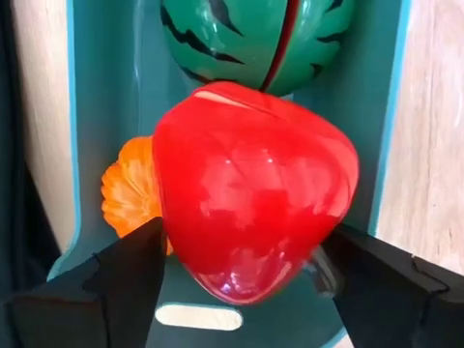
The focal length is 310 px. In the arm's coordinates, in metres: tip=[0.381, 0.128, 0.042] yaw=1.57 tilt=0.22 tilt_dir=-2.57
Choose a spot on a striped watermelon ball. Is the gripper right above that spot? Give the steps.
Striped watermelon ball: at (261, 43)
Going straight down, the gripper lands at: (240, 227)
Offset right in the picture ≈ 0.006 m
Offset up in the picture ≈ 0.058 m
Picture right, in the arm's axes = (cos(yaw), sin(yaw)) = (cos(1.57), sin(1.57)) = (0.001, 1.000)
Picture up, in the arm's axes = (-sin(yaw), cos(yaw)) = (-1.000, 0.001)
Move = offset right × picture right + offset up × picture up = 0.006 × (0.001, 1.000) + 0.058 × (-1.000, 0.001) = (-0.058, 0.006) m
Goal = tip + move = (0.381, 0.128) + (-0.058, 0.006) = (0.323, 0.134) m
Distance to move = √((-0.058)² + 0.006²) = 0.058 m
Lined up (within 0.02 m)? 0.058 ≥ 0.02, so no
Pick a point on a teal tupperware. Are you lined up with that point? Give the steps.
Teal tupperware: at (130, 83)
Going straight down, the gripper lands at: (240, 227)
Offset right in the picture ≈ -0.051 m
Offset up in the picture ≈ 0.053 m
Picture right, in the arm's axes = (cos(yaw), sin(yaw)) = (cos(1.57), sin(1.57)) = (0.001, 1.000)
Picture up, in the arm's axes = (-sin(yaw), cos(yaw)) = (-1.000, 0.001)
Move = offset right × picture right + offset up × picture up = -0.051 × (0.001, 1.000) + 0.053 × (-1.000, 0.001) = (-0.053, -0.051) m
Goal = tip + move = (0.381, 0.128) + (-0.053, -0.051) = (0.328, 0.077) m
Distance to move = √((-0.053)² + (-0.051)²) = 0.074 m
Lined up (within 0.02 m)? 0.074 ≥ 0.02, so no
